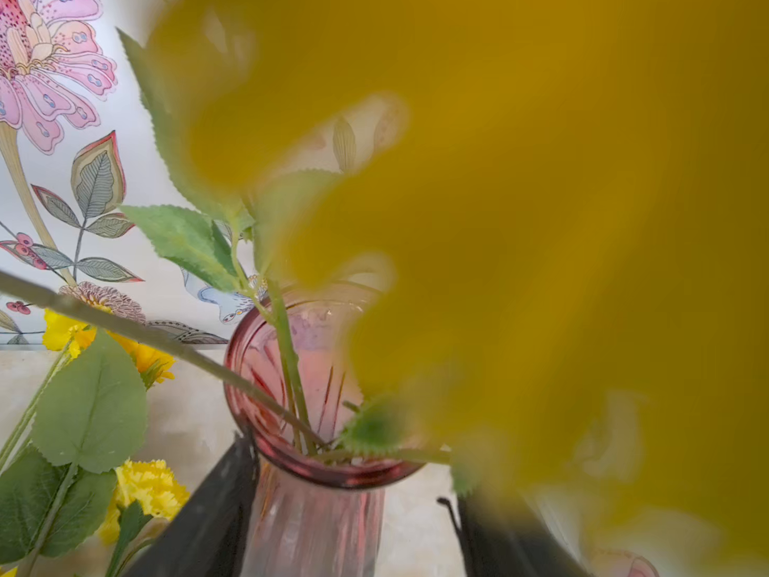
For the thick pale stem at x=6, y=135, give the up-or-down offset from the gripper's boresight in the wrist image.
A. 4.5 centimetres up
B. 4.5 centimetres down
A

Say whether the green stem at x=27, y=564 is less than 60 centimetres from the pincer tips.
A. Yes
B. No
A

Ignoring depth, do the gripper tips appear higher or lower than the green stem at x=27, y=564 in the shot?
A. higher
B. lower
A

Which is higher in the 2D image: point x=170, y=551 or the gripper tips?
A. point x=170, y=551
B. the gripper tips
B

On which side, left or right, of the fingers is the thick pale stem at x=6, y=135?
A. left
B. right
A

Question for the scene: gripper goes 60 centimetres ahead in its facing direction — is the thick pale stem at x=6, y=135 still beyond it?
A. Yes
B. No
B

